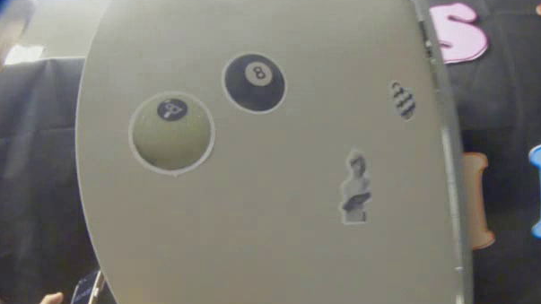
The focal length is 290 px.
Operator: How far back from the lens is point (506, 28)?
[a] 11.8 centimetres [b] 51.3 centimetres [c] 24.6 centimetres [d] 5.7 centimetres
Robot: b
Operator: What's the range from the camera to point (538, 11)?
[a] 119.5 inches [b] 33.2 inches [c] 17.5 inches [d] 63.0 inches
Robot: c
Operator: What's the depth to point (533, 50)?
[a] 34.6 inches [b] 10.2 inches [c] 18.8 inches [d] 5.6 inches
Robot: c
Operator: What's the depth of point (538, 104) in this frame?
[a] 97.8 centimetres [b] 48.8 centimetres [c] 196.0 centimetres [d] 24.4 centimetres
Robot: b
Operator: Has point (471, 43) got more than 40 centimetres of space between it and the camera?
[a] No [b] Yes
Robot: b
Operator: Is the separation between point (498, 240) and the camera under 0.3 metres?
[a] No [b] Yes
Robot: a
